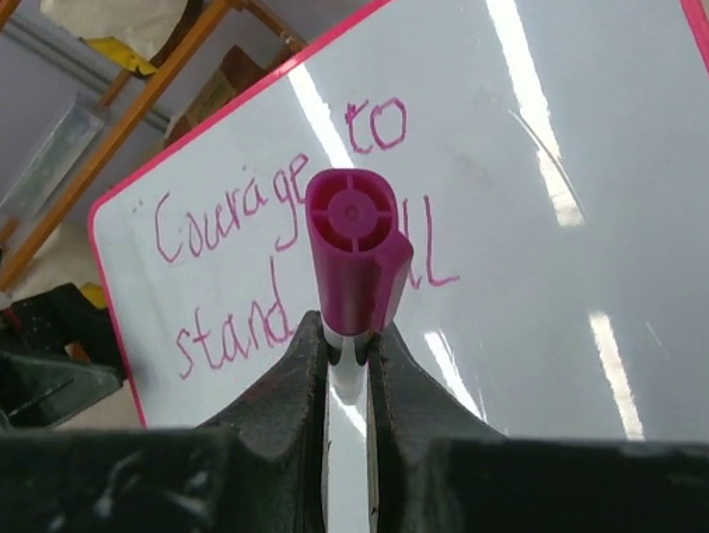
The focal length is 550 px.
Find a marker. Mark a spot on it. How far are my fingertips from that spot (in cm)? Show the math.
Where the fingertips would meet: at (354, 322), depth ~ 14.9 cm
Marker: at (360, 248), depth ~ 7.1 cm
Ahead = object depth - fingertip depth = 7.1 - 14.9 = -7.8 cm
Right of the fingertips ~ 0.3 cm
Down from the fingertips ~ -2.0 cm
Total distance = sqrt(ahead**2 + right**2 + down**2) = sqrt((-7.8)**2 + 0.3**2 + (-2.0)**2) = 8.1 cm
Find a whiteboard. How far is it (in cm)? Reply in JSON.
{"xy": [610, 285], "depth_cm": 21.9}
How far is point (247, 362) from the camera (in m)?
0.340
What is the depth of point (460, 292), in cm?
25.7
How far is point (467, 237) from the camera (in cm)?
25.0
